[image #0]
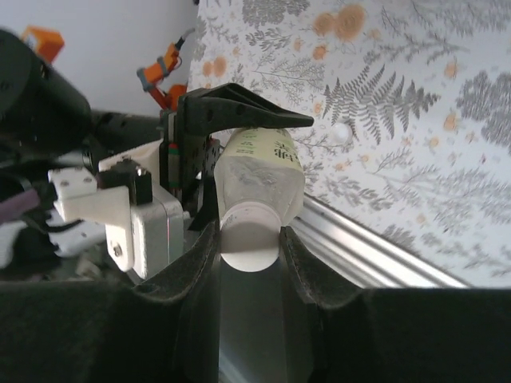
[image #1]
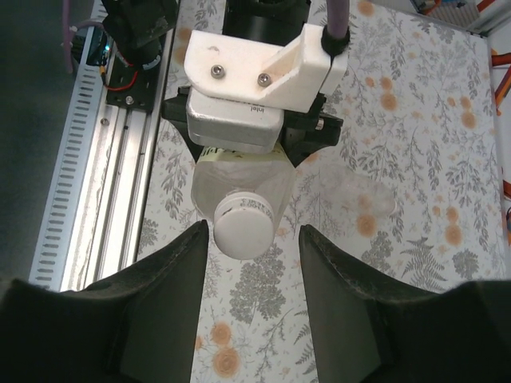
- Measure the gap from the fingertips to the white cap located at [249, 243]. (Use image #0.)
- 0.9 cm
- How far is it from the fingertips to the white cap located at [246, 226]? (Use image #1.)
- 0.5 cm
